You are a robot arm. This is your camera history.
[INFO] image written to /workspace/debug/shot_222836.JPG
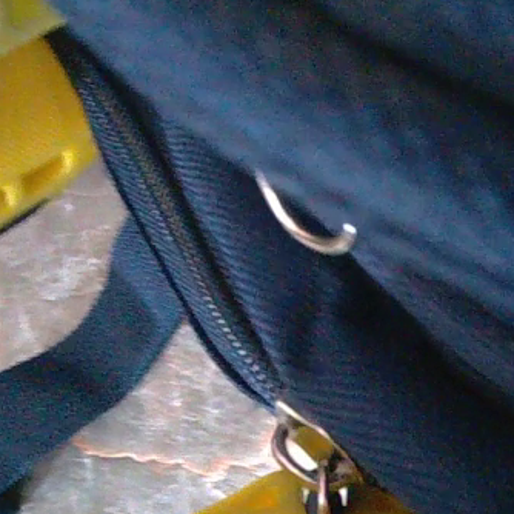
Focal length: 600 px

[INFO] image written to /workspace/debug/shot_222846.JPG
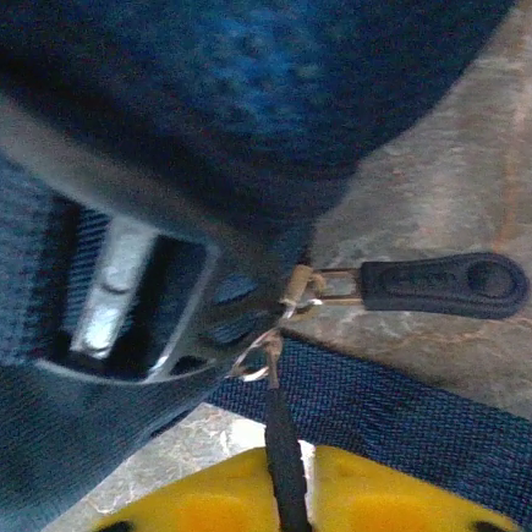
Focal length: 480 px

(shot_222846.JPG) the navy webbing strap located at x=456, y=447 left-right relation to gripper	right
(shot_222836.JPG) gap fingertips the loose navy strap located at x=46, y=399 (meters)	0.090
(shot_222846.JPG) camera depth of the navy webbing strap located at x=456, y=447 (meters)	0.101
